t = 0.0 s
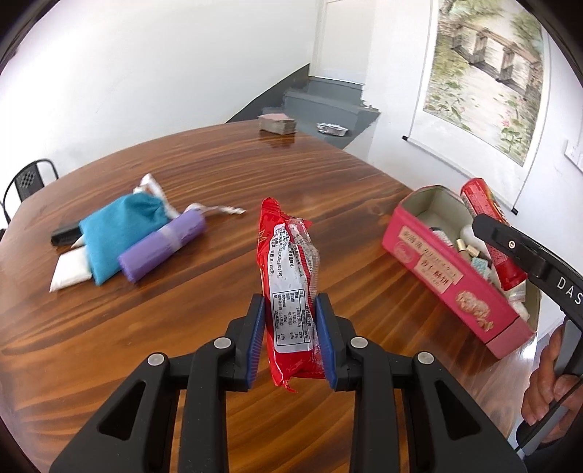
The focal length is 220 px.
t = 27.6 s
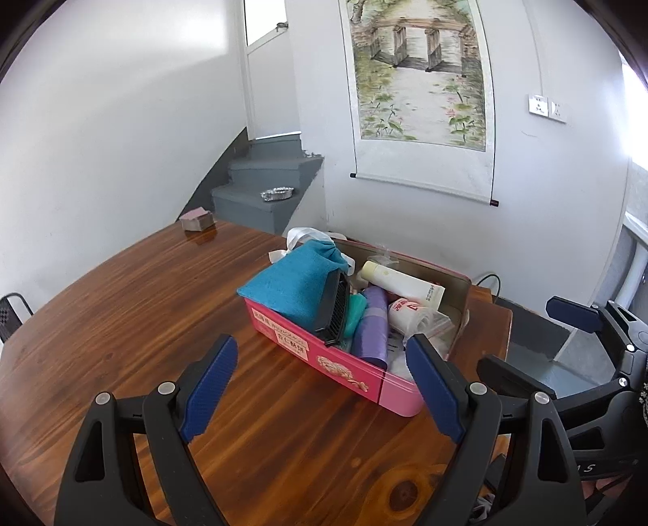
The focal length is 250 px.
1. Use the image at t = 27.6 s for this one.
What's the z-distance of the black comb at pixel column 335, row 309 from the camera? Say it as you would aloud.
Twenty-three centimetres.
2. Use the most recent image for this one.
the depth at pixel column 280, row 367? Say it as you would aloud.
Twenty-seven centimetres.
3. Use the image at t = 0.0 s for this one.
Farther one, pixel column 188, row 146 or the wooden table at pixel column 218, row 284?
Pixel column 188, row 146.
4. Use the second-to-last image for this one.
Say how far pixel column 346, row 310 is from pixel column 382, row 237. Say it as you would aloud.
Fourteen centimetres.
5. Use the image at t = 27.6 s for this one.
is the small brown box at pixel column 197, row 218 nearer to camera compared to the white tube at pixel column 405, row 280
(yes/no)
No.
